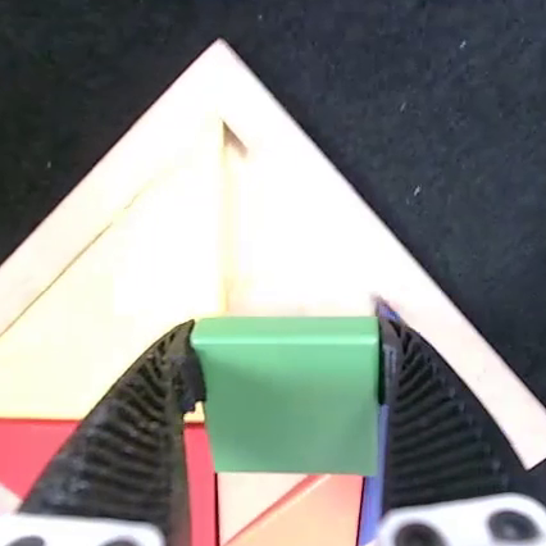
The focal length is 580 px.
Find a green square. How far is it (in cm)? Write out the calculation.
Pixel: (290, 405)
Edge pixels: (206, 396), (376, 396)
Size in pixels = 376 - 206 = 170 px
Physical size ≈ 3.5 cm
Depth = focal length · physical size / size in pixels = 580 · 3.5 / 170 = 11.9 cm
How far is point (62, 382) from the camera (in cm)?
14.1
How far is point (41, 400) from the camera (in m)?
0.14
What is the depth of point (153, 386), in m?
0.11
